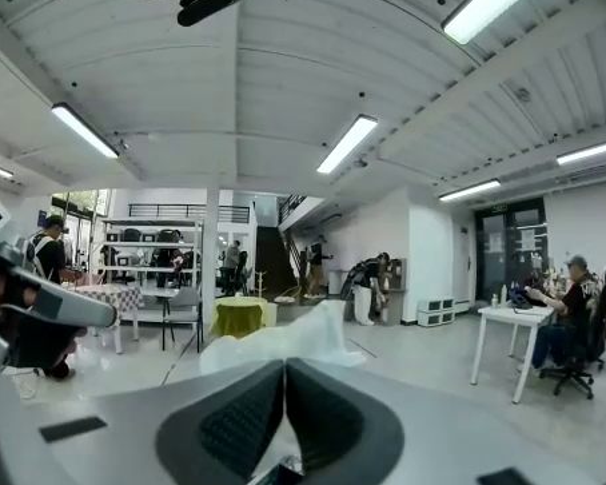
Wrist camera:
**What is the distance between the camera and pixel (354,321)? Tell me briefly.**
About 3.93 m.

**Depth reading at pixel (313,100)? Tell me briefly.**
Close to 2.01 m.

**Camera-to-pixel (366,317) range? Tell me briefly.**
3.69 m, roughly.

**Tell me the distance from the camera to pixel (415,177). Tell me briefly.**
Depth: 3.66 m.

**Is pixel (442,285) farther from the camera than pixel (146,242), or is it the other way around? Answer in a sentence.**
Pixel (442,285) is deeper.

